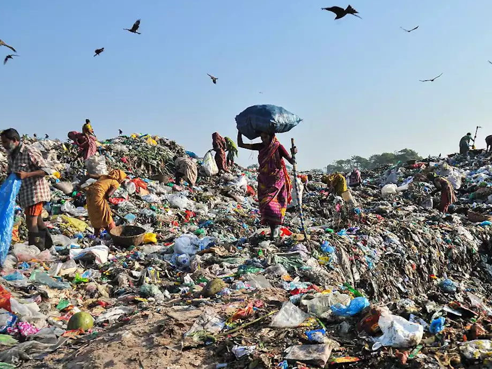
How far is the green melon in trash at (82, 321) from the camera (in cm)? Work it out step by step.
Endpoints: (68, 322), (94, 322)
Actual size: about 19.1 cm
Size in pixels = 94 - 68 = 26 px
Focal length: about 400 px
Depth = focal length * actual size / size in pixels = 400 * 19.1 / 26 = 293.8 cm
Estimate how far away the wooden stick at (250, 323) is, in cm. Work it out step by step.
Endpoints: (219, 336), (278, 310)
Actual size: about 40.0 cm
Size in pixels = sqrt((278 - 219)^2 + (336 - 310)^2) = 64 px
Depth = focal length * actual size / size in pixels = 400 * 40.0 / 64 = 250.0 cm
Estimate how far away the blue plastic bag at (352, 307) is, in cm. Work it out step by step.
Endpoints: (332, 313), (368, 301)
Actual size: about 24.9 cm
Size in pixels = sqrt((368 - 332)^2 + (313 - 301)^2) = 38 px
Depth = focal length * actual size / size in pixels = 400 * 24.9 / 38 = 262.1 cm
